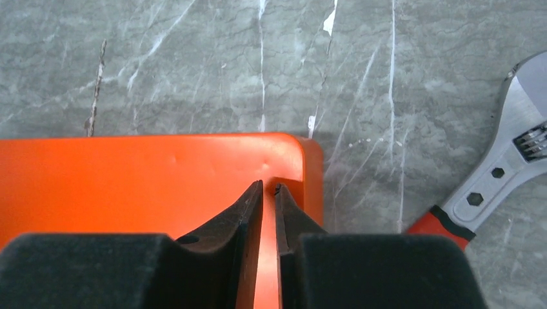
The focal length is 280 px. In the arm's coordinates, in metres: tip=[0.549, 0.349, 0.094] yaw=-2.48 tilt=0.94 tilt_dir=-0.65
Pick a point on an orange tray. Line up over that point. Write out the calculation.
Orange tray: pixel (135, 183)
Spot straight below the gripper: (302, 179)
Error right in the picture ≈ -0.095 m
Error up in the picture ≈ 0.000 m
Picture right, in the arm's axes = (cos(yaw), sin(yaw)) = (cos(-2.48), sin(-2.48)) = (-0.789, -0.614)
Picture up, in the arm's axes = (-sin(yaw), cos(yaw)) = (0.614, -0.789)
Move = error right * picture right + error up * picture up = -0.095 * (-0.789, -0.614) + 0.000 * (0.614, -0.789) = (0.075, 0.058) m
New position = tip + move = (0.549, 0.349) + (0.075, 0.058) = (0.624, 0.407) m
Distance to move = sqrt(0.075^2 + 0.058^2) = 0.095 m
Lined up to begin with (within 0.02 m)? 0.095 >= 0.02, so no
